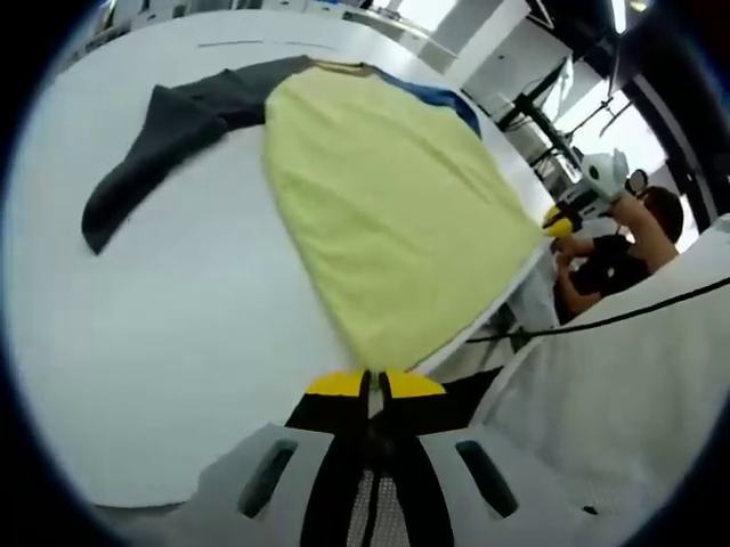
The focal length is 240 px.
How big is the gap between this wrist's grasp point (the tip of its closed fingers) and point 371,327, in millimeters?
25

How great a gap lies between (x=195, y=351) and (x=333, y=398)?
7.9 centimetres

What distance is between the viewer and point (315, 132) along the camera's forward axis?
0.195 meters

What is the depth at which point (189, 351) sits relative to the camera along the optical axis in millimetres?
94

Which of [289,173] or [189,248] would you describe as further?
[289,173]

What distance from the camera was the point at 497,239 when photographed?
9.99 inches

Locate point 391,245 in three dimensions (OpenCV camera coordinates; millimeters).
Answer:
(13, -18, 178)

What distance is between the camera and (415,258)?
0.601 ft

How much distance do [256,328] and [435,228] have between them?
0.164 meters

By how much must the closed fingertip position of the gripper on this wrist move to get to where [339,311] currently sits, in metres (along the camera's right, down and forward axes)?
(-0.018, -0.026, 0.015)

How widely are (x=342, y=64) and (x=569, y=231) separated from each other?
0.466 meters

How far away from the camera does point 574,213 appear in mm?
270

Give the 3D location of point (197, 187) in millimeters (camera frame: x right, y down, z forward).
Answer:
(-123, -58, 129)

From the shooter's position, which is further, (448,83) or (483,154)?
(448,83)

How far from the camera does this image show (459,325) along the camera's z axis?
0.576 ft

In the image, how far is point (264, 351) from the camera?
0.113 m

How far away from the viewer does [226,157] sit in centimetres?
14.8

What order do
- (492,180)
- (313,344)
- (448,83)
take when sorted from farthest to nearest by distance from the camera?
(448,83), (492,180), (313,344)

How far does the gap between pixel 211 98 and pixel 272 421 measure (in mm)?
276

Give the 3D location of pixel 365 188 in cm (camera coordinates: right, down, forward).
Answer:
(-0.7, -6.6, 19.1)

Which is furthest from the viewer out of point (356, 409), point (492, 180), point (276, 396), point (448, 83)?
point (448, 83)

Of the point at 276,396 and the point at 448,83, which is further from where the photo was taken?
the point at 448,83

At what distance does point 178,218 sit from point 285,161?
92 millimetres

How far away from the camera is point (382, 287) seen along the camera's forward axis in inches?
6.28

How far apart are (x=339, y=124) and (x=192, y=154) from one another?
0.147 meters

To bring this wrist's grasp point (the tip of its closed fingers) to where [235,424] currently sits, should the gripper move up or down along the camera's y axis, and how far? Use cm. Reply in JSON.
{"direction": "down", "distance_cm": 2.8}

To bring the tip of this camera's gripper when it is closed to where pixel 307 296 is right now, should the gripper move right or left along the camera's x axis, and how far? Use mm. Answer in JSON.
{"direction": "left", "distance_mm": 36}
